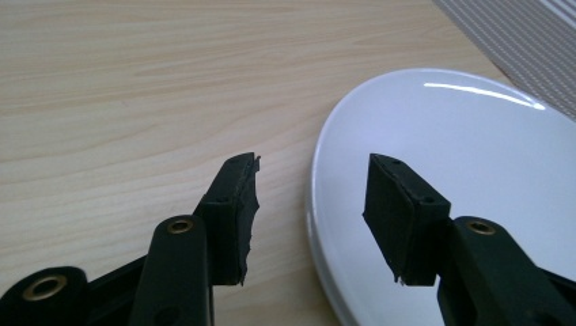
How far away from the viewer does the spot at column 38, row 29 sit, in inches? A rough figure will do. 8 inches
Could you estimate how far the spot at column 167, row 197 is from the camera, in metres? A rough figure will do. 0.16 metres
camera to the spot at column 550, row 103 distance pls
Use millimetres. 251 millimetres
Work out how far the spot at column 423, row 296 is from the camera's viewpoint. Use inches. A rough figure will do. 6 inches
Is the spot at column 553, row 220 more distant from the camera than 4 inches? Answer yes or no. yes
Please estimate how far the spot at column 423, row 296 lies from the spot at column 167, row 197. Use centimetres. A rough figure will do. 14 centimetres
